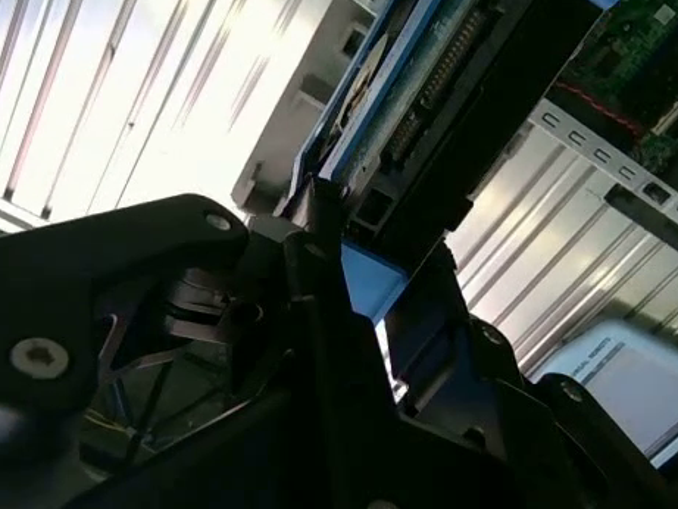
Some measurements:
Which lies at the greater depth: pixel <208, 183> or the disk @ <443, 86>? pixel <208, 183>
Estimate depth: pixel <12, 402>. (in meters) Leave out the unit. 0.061
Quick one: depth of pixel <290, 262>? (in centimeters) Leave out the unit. 10.9
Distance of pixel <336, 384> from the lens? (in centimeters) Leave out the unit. 8.0
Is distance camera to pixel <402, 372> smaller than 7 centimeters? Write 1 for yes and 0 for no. 0
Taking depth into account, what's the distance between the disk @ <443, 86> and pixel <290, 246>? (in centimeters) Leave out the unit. 4.6
